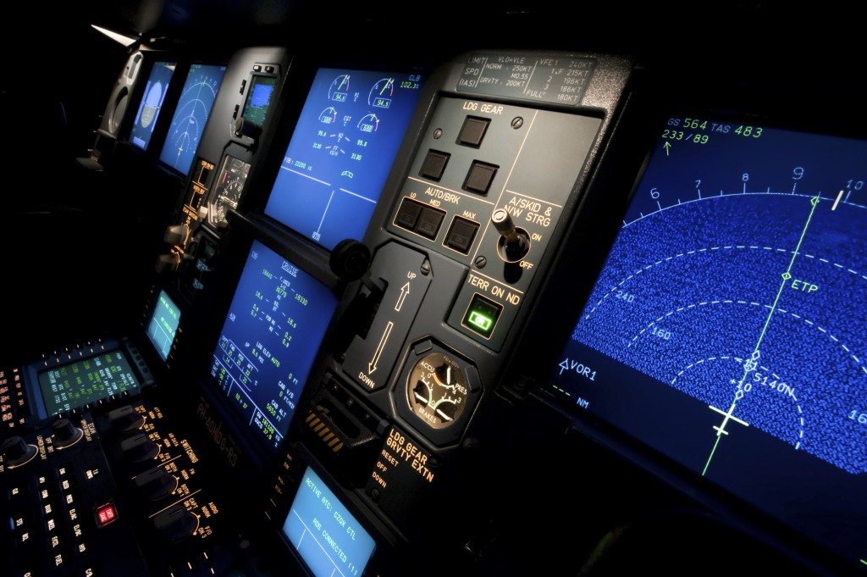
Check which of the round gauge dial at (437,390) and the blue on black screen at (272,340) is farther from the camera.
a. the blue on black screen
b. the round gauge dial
a
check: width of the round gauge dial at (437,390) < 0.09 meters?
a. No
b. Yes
b
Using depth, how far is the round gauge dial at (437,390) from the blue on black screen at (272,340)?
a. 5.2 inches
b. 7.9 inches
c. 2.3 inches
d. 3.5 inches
b
